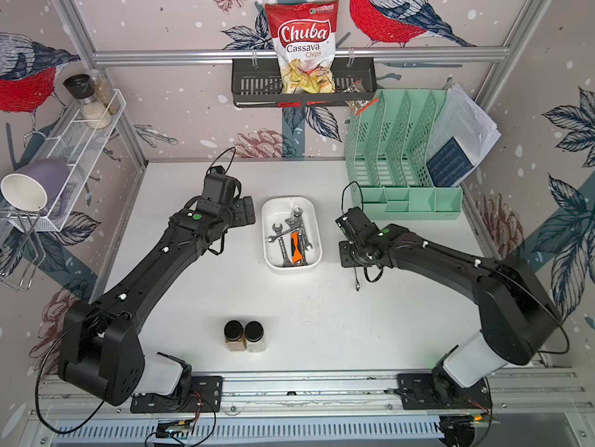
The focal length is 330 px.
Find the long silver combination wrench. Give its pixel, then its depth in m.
(286, 264), 0.962 m
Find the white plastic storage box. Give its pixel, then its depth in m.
(292, 228), 1.025 m
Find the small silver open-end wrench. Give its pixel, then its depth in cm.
(273, 238), 100.5 cm
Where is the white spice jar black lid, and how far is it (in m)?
(254, 335), 0.732 m
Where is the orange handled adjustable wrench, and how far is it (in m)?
(297, 256), 0.967 m
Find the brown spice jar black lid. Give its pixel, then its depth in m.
(234, 330), 0.746 m
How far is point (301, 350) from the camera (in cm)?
81.3
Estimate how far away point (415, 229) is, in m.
1.045
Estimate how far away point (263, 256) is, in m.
0.910
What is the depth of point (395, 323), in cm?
85.3
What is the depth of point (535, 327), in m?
0.457
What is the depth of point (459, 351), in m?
0.601
